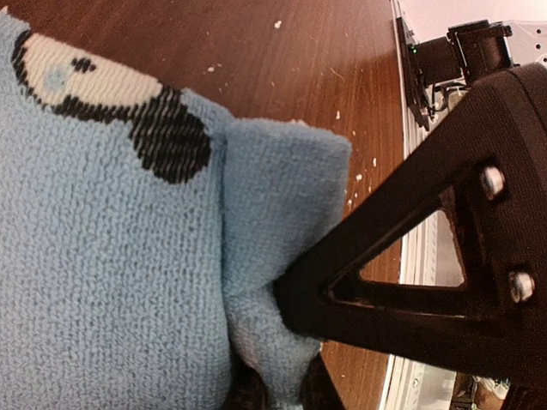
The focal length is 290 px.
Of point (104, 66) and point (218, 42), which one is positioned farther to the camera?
point (218, 42)

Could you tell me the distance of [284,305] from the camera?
7.7 centimetres

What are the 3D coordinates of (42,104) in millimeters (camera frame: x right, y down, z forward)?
(-47, -21, 44)

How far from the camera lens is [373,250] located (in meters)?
0.066

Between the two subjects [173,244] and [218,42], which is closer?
[173,244]

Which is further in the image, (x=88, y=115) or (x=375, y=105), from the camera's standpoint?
(x=375, y=105)

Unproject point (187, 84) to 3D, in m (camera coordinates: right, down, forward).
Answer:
(-0.029, -0.041, 0.090)

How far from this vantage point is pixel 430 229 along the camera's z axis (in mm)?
297

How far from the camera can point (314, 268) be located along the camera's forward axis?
0.238 ft

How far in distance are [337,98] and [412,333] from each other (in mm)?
148

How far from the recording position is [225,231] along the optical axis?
0.077 metres

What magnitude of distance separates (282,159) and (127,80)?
0.044 metres

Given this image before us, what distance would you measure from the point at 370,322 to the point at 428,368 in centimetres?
32.9

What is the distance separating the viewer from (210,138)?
0.074 metres

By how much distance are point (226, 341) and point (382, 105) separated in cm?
23.0

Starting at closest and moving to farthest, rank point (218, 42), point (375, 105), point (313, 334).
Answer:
point (313, 334)
point (218, 42)
point (375, 105)

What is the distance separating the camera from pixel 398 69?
0.303 meters

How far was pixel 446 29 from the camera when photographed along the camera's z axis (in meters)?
0.458

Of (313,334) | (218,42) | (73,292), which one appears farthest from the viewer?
(218,42)

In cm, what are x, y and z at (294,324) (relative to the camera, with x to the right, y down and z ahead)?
(0.6, 3.3, 7.5)

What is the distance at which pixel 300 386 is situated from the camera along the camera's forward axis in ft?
0.236

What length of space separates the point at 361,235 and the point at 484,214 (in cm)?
2.9

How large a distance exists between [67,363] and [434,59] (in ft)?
1.407
